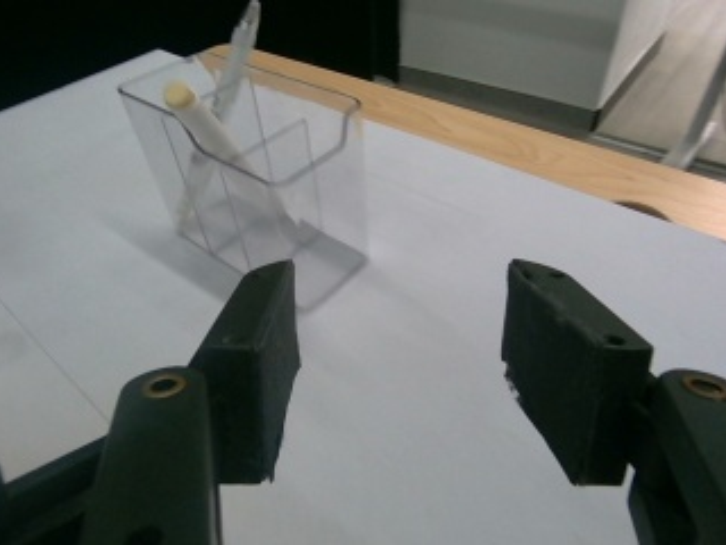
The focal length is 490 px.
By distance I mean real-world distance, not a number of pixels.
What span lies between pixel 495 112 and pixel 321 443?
1683 mm

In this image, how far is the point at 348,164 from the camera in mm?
242

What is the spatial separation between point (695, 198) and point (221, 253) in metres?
0.336

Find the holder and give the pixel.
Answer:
[252, 171]

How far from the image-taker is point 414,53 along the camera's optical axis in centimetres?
183.7

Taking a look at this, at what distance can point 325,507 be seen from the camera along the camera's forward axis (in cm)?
19.9

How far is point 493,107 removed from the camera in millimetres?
1729

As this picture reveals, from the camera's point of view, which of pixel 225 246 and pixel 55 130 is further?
pixel 55 130

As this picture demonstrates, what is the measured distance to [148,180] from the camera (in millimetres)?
380

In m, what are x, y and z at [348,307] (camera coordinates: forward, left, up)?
(0.275, 0.008, -0.019)

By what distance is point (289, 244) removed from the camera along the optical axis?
0.247 metres

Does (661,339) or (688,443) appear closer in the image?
(688,443)

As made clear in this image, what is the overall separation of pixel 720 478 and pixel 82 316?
30.2 cm

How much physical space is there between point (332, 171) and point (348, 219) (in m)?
0.038

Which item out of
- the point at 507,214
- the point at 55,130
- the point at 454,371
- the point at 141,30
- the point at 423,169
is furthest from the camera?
the point at 141,30

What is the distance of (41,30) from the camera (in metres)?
0.902

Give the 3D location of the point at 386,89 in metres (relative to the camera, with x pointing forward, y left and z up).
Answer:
(0.516, -0.025, 0.191)

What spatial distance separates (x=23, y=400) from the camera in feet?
0.792
